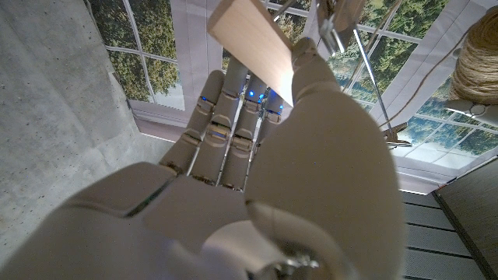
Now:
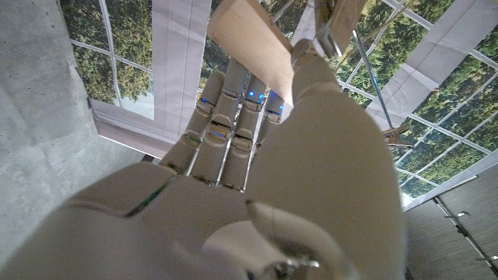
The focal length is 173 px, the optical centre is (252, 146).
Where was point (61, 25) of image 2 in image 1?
[95, 35]
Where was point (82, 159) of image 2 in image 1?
[130, 156]
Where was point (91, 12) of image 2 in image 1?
[118, 14]
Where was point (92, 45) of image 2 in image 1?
[123, 47]
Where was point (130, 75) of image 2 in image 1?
[159, 70]
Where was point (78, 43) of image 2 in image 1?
[112, 48]
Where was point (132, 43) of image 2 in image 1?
[156, 36]
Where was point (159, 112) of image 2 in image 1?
[188, 101]
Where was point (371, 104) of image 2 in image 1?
[416, 49]
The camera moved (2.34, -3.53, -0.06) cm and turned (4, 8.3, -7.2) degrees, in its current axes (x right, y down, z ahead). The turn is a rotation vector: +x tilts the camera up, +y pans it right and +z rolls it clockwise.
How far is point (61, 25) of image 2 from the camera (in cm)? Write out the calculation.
In image 1: (95, 35)
Lens distortion: small, but non-square pixels can throw off triangulation
Depth ≈ 52.1 cm
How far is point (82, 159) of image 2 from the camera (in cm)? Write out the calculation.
In image 1: (130, 156)
Lens distortion: small
Corrected for the turn = (130, 156) rotated by (-4, -8.3, 7.2) degrees = (86, 151)
Disparity in y = 151 - 159 = -8 px, too small to triangulate
Depth ≈ 84.1 cm
